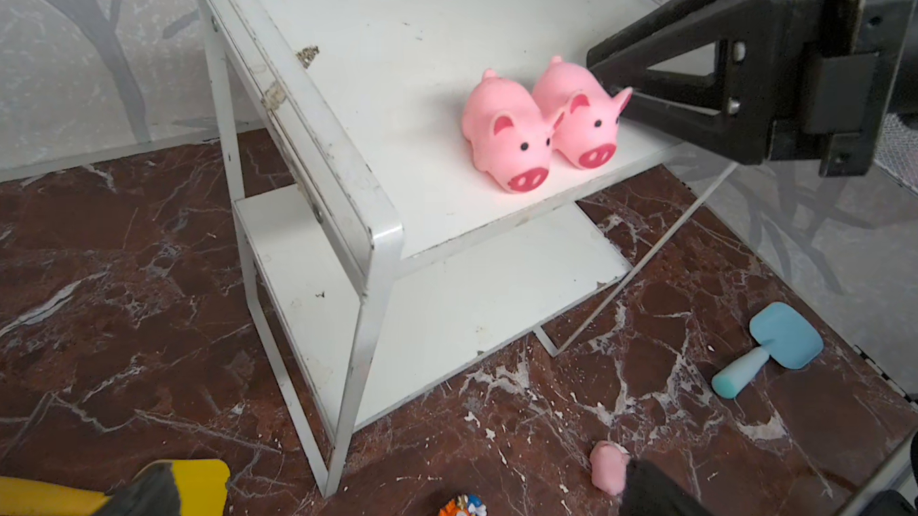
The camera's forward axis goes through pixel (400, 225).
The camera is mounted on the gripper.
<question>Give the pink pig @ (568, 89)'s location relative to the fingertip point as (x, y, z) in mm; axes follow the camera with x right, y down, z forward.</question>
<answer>(71, -105, 98)</answer>
